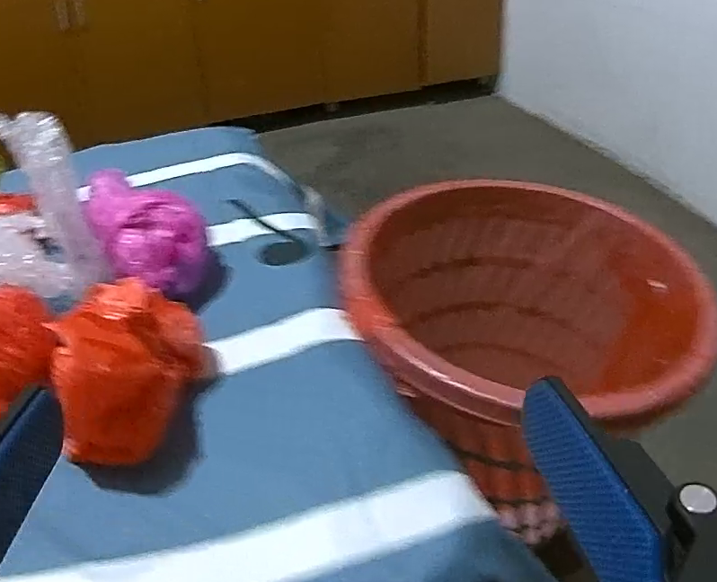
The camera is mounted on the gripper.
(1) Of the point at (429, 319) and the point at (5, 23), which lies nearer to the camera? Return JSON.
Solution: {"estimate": "point at (429, 319)"}
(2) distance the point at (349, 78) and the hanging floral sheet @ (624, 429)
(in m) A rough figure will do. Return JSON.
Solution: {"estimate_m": null}
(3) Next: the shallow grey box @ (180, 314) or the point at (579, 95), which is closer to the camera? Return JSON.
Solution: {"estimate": null}
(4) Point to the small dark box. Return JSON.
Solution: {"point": null}
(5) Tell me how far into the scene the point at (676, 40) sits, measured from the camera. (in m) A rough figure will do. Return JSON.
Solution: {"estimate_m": 1.2}
